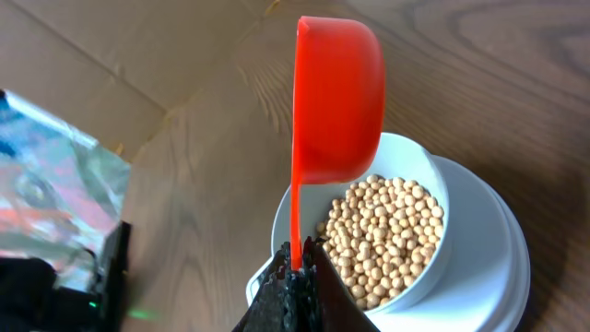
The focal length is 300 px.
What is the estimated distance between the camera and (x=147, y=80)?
0.837 m

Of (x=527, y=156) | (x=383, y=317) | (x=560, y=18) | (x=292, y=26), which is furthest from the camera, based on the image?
(x=292, y=26)

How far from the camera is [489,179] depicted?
0.730 feet

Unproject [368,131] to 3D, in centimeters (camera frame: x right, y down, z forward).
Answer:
(2.5, -1.1, 9.8)

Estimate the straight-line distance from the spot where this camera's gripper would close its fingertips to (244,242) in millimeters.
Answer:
285

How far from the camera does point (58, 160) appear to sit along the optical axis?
0.886 meters

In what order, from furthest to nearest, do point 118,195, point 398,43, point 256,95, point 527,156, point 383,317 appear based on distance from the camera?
point 118,195 → point 256,95 → point 398,43 → point 527,156 → point 383,317

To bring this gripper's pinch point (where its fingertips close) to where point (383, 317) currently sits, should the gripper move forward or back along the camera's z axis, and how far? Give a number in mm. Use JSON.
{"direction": "forward", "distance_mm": 87}

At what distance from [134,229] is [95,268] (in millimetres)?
99

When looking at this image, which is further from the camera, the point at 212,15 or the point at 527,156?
the point at 212,15

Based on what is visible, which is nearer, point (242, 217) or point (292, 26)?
point (242, 217)

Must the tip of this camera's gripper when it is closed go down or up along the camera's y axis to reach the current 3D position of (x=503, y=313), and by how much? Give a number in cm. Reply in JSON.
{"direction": "down", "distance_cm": 4.3}

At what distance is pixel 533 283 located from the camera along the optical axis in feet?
0.575

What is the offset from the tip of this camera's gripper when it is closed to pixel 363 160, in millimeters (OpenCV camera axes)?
(25, -36, 7)

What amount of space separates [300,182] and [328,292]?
0.045 m

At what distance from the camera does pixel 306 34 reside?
9.7cm

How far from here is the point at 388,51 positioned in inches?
15.27

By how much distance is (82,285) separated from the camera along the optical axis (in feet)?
1.748

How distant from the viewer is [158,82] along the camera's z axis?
848 mm

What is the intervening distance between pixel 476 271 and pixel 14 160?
113.2 centimetres

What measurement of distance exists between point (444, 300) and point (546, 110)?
0.549ft

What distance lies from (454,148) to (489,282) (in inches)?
5.00

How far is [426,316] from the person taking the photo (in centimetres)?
16.8

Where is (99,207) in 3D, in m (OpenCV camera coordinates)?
(-0.658, 0.148, 1.012)

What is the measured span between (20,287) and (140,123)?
1.917 feet

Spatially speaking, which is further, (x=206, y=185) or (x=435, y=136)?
(x=206, y=185)

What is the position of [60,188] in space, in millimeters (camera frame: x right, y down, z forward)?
(-731, 76, 934)
